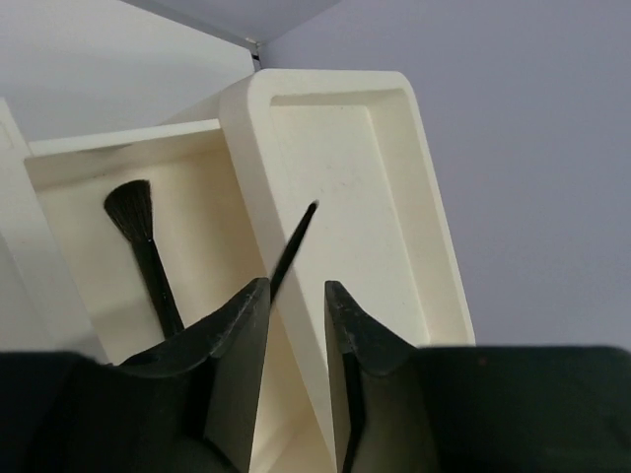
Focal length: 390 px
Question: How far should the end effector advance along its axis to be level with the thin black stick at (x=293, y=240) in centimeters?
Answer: 4.9

